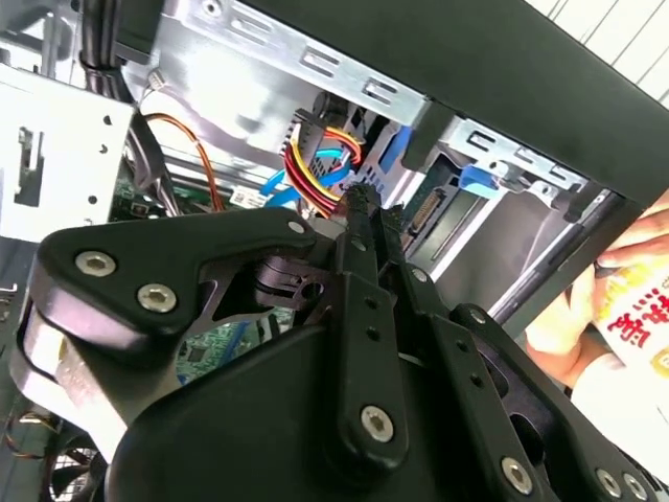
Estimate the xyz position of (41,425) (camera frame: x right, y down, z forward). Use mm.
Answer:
(-247, 149, 347)

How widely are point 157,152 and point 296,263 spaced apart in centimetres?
10.3

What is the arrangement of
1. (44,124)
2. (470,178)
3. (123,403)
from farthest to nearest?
(470,178) > (44,124) > (123,403)

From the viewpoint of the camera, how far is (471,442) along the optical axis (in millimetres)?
69

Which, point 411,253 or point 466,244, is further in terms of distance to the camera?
point 466,244

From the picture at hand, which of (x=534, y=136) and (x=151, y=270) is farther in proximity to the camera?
(x=534, y=136)

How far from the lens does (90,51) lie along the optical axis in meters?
0.13

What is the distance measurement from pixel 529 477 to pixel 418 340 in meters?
0.04

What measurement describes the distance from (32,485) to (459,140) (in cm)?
38.9

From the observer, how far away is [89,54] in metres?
0.13

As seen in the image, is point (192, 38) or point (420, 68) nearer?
point (420, 68)

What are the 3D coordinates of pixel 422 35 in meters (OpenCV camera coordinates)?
(0.027, -0.064, 0.123)

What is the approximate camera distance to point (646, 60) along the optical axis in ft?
1.13

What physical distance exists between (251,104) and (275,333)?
0.609 ft

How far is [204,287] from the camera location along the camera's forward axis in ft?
0.30

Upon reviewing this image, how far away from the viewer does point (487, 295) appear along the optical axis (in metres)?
0.26

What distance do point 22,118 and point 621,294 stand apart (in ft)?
2.54

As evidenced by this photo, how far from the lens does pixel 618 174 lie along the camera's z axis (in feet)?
0.58

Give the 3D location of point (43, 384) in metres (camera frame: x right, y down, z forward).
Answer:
(-0.053, 0.025, 0.075)

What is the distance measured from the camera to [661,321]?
60.6 centimetres

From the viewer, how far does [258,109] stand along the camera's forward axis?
29.6 centimetres

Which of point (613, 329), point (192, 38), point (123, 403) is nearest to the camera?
point (123, 403)

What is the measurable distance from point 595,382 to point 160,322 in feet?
2.63
